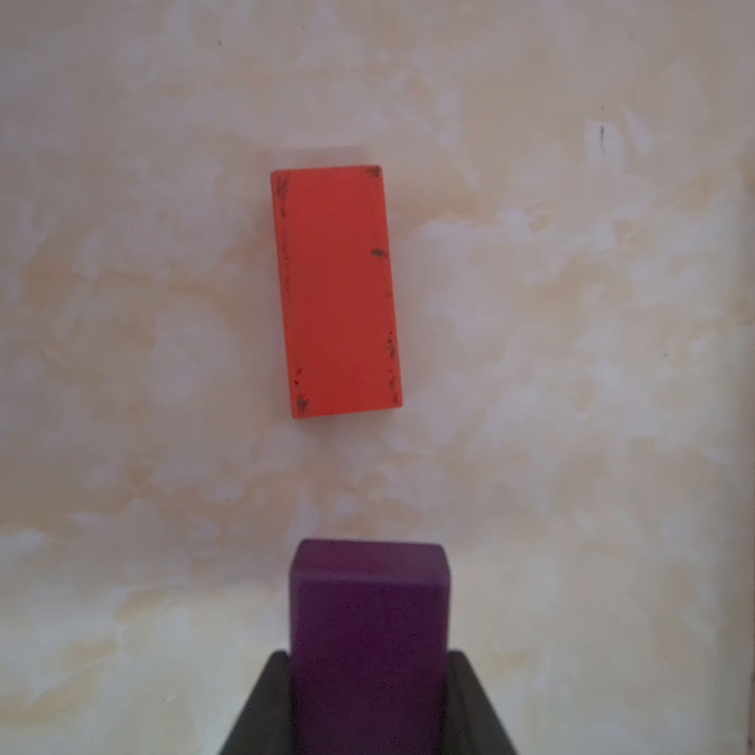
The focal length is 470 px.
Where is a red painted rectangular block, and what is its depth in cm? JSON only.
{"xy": [335, 291], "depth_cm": 12.2}
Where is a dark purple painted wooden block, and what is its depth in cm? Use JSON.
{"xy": [369, 610], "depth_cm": 8.1}
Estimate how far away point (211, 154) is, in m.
0.133
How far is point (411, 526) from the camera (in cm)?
13.8
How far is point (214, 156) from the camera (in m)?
0.133
